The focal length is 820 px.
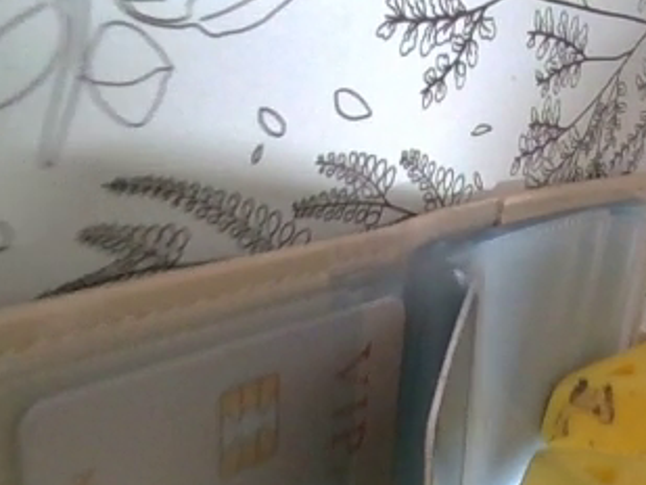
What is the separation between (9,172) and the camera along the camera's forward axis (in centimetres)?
7.8

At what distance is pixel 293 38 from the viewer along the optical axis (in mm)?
97

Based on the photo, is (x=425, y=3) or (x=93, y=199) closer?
(x=93, y=199)

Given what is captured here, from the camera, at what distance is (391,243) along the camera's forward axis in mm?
116

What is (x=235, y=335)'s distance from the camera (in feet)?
0.32

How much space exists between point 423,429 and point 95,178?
0.210ft

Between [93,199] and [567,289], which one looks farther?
[567,289]

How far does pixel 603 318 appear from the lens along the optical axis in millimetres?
163

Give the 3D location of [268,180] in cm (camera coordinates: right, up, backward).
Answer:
(-0.6, 0.7, -9.9)

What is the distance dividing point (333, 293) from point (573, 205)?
0.07 meters

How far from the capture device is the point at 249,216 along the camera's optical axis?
98 mm

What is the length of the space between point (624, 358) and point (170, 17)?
114 mm

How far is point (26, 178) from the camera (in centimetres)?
7.9

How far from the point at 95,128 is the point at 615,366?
0.11m

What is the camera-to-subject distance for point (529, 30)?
0.13 m

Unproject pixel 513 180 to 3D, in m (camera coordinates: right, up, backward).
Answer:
(0.032, 0.010, -0.136)

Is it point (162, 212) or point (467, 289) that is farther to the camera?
point (467, 289)

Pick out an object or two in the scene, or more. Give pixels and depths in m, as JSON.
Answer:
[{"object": "gold chip", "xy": [249, 423], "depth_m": 0.100}, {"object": "thin card", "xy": [446, 383], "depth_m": 0.124}]
